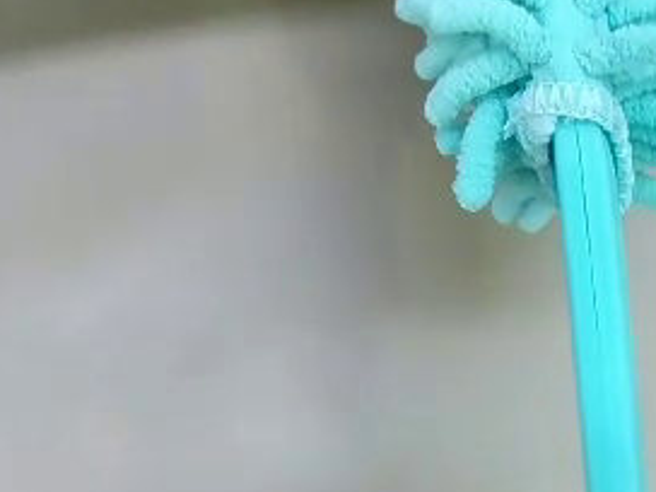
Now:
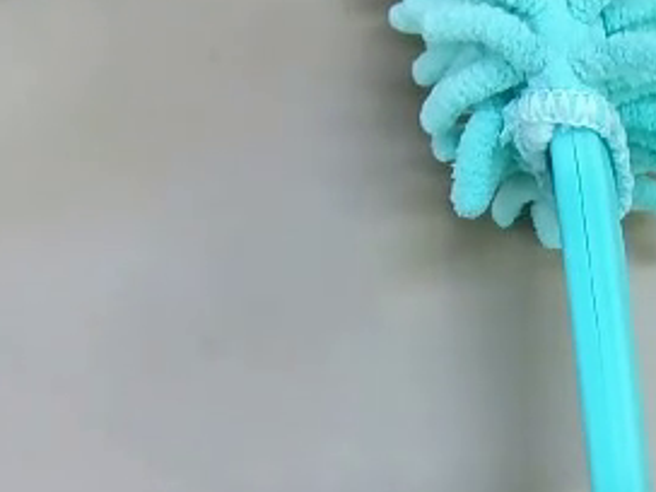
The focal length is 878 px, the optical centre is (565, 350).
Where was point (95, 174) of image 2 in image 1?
[118, 220]
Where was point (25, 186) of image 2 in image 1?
[61, 231]
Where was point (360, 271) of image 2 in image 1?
[332, 287]
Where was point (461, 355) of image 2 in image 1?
[412, 348]
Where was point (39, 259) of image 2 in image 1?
[80, 290]
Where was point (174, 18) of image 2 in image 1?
[170, 87]
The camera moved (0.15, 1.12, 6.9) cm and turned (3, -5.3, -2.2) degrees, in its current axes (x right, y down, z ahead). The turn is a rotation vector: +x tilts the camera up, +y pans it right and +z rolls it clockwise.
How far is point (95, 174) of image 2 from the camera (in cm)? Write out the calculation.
Same point in image 1: (118, 220)
Lens distortion: too large to triangulate
Depth by eye ≈ 19.3 cm
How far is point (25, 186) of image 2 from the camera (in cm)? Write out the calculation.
Same point in image 1: (61, 231)
Lens distortion: too large to triangulate
Depth by eye ≈ 18.7 cm
